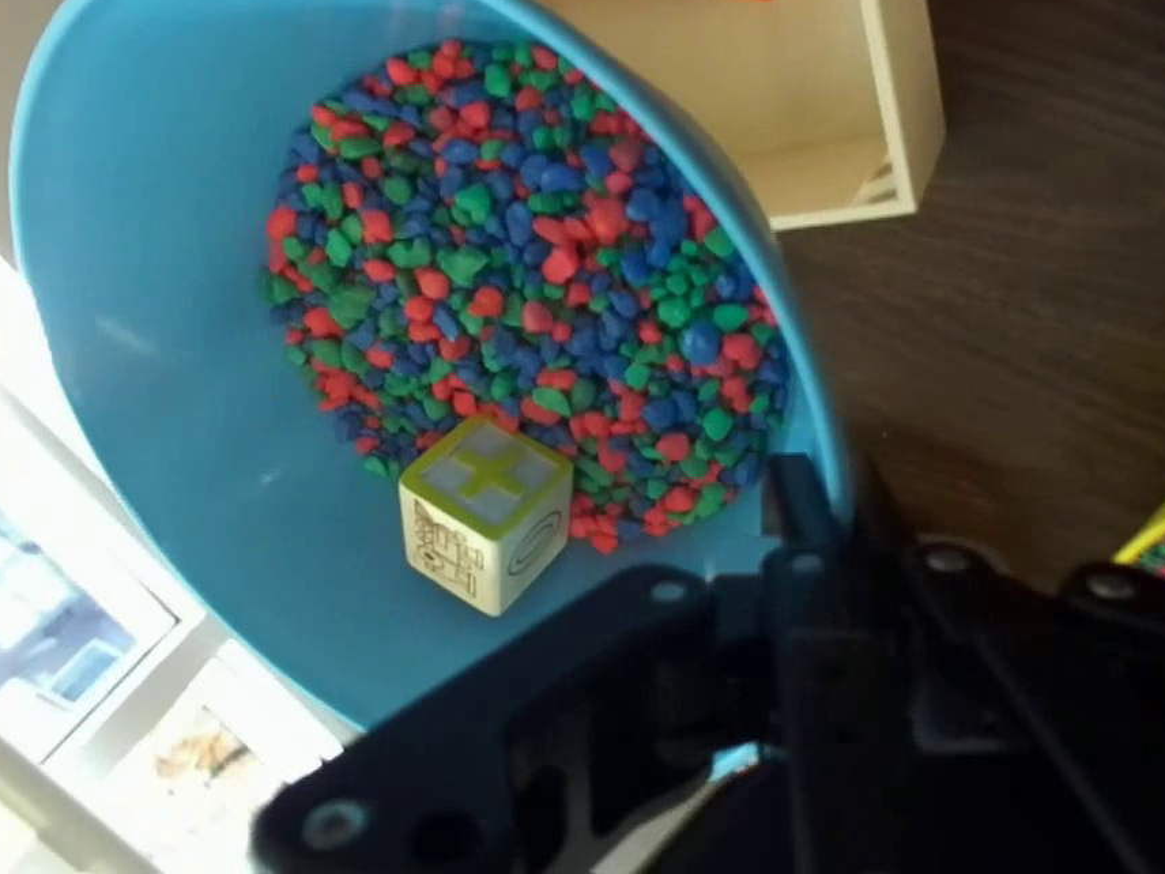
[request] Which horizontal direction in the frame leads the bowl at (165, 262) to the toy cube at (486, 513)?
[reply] right
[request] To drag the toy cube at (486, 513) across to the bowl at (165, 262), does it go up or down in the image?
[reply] up
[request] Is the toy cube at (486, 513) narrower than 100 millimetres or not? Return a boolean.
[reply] true
